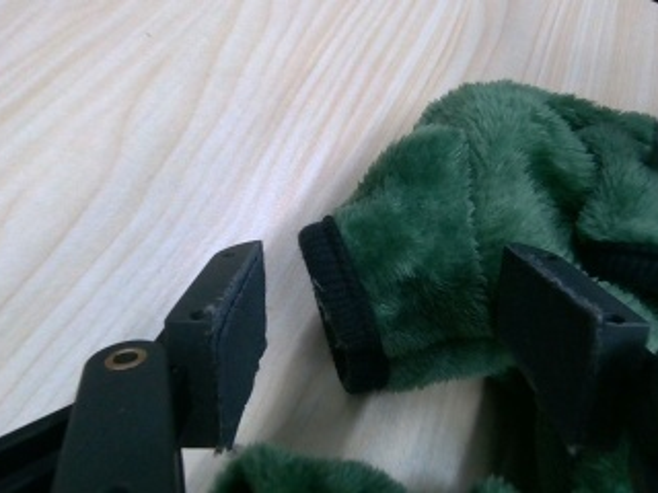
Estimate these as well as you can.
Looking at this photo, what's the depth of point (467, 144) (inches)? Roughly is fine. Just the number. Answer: 4
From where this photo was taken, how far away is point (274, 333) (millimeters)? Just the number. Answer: 145
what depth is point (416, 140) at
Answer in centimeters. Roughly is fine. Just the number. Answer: 9
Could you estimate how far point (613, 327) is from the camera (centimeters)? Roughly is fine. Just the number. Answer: 6
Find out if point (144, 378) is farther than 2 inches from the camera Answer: Yes.
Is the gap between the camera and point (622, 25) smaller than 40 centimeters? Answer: Yes.
